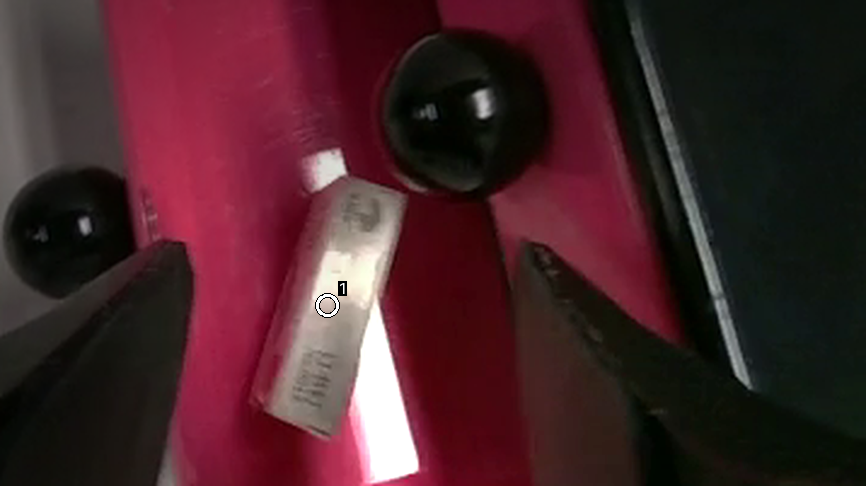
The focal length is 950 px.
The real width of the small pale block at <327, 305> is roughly 2.0 cm.
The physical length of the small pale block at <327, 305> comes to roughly 5.3 cm.
